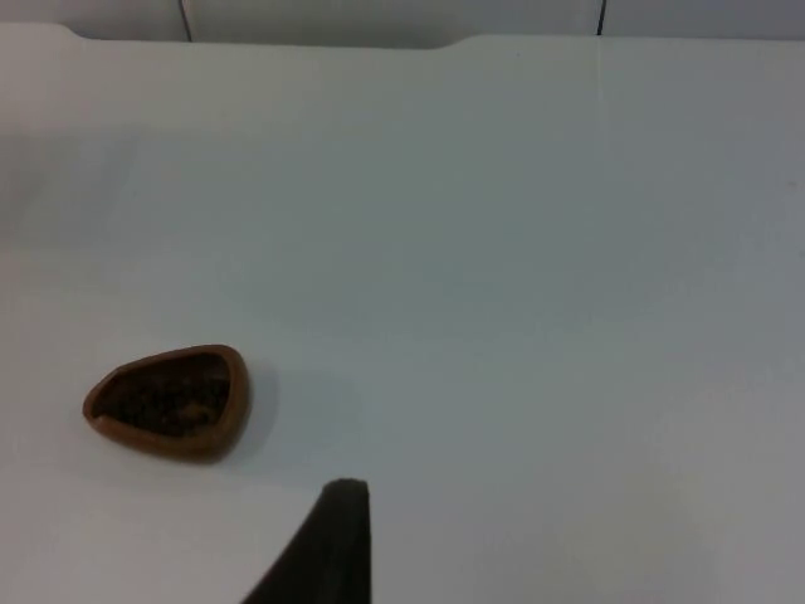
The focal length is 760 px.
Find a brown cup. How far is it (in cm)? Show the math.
Position in the image: (216, 361)
Edges: (84, 401), (247, 401)
Apparent size = 247 − 84 = 163 px
Real size ≈ 9.7 cm
Distance from the camera = focal length × real size / apparent size = 760 × 9.7 / 163 = 45.2 cm
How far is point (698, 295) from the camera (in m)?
0.509
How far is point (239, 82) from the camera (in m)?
0.696
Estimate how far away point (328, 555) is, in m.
0.092
